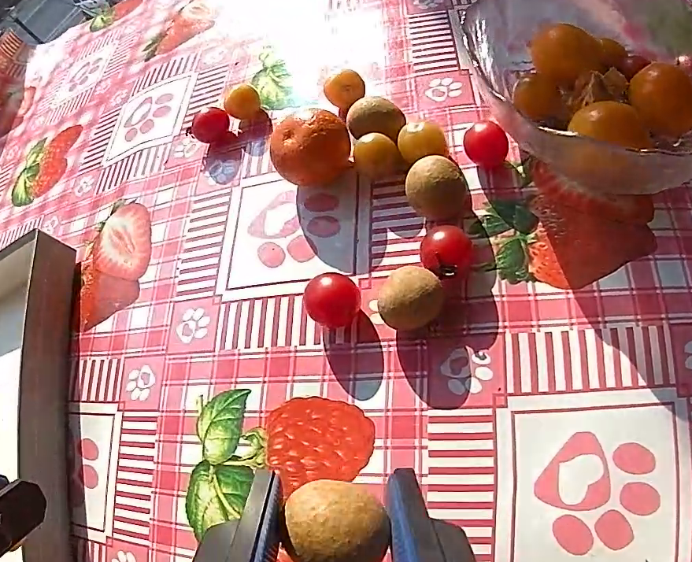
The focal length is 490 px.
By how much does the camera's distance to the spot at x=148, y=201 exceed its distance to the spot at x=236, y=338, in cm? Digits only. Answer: 6.3
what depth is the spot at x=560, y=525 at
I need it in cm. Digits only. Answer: 14.1
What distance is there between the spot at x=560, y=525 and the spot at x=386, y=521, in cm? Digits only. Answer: 8.4
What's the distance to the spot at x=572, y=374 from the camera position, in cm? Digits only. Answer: 16.3
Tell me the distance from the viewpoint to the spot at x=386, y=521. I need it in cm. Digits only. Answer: 9.9
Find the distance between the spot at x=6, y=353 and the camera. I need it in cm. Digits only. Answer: 26.7
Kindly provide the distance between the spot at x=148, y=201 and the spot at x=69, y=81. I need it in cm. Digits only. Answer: 27.2
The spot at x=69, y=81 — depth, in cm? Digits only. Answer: 41.7
